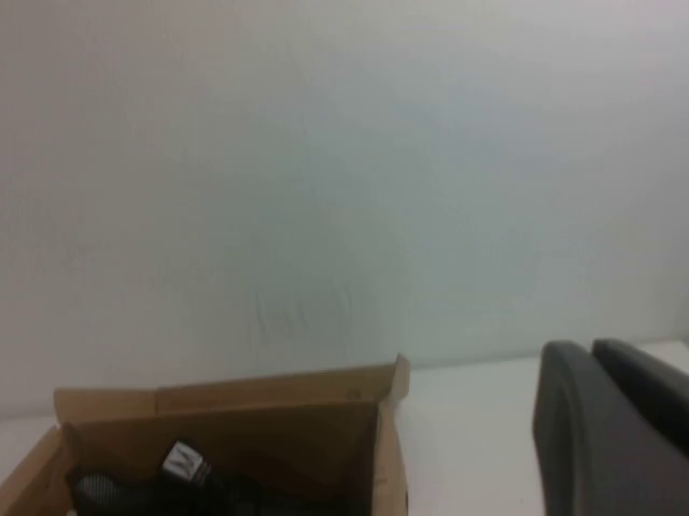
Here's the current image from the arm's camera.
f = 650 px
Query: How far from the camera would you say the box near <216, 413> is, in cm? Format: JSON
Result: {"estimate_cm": 59.7}
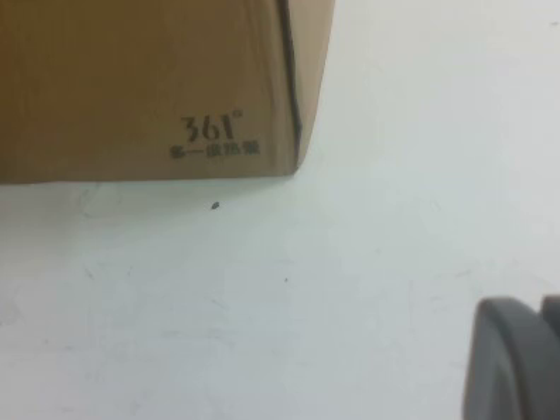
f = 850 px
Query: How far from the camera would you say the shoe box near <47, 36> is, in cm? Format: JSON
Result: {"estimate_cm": 30.5}
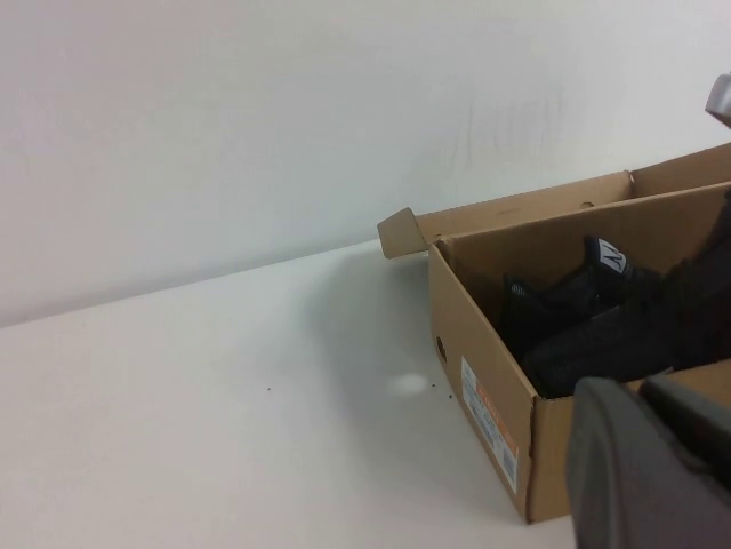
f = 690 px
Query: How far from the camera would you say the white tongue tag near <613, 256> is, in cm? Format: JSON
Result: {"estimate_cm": 58.9}
